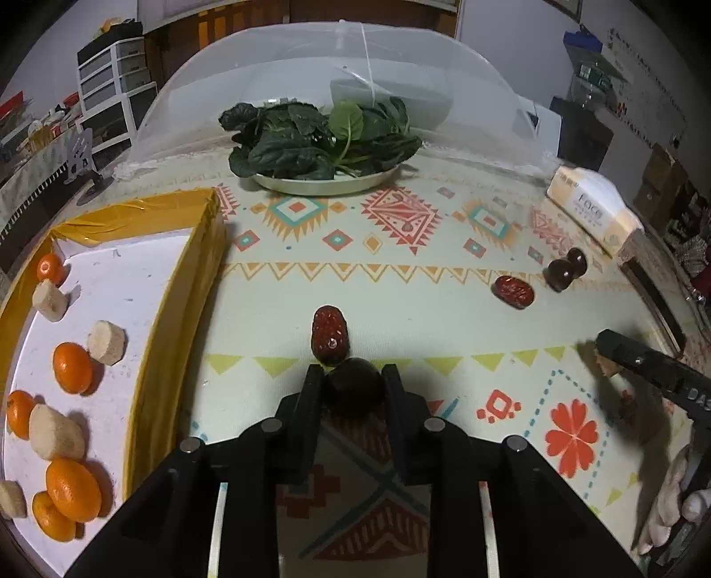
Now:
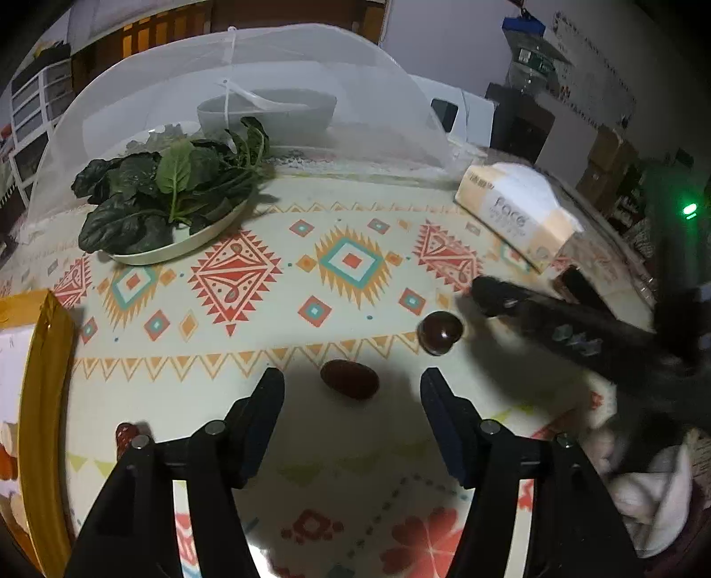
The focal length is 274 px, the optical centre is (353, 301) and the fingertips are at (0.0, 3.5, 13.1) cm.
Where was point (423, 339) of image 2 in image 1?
[549, 277]
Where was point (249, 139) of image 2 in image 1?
[400, 115]
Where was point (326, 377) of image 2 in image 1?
[496, 290]
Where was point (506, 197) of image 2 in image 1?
[588, 194]
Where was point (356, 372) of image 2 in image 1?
[520, 286]
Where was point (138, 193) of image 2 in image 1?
[315, 132]
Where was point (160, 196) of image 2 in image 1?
[330, 141]
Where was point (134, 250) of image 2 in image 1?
[305, 179]
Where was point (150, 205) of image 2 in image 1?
[320, 146]
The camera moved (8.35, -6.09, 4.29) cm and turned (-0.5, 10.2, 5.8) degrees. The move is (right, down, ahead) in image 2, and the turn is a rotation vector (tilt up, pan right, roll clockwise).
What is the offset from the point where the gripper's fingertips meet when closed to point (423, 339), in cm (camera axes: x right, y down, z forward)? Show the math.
Match in image 1: (549, 277)
Lens distortion: too large to triangulate
Depth by eye: about 16.8 cm
Right of the camera = (x - centre x) * depth / focal length = (423 - 353) * 16.8 / 274 = 4.3 cm
Down from the camera = (y - centre y) * depth / focal length = (339 - 301) * 16.8 / 274 = 2.3 cm
From the fingertips = (right, down, depth) - fingertips = (4.3, 2.3, 16.8) - (0.0, 3.5, 13.1) = (4.3, -1.2, 3.7) cm
Between the fingers? no
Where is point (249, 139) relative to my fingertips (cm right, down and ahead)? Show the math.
Match in image 1: (400, 115)
Lens distortion: too large to triangulate
Depth by eye: about 21.2 cm
Right of the camera: about -9.8 cm
Down from the camera: about -15.3 cm
From the fingertips = (right, down, depth) - fingertips = (-9.8, -15.3, 21.2) - (0.0, 3.5, 13.1) = (-9.8, -18.8, 8.1) cm
Between the fingers? no
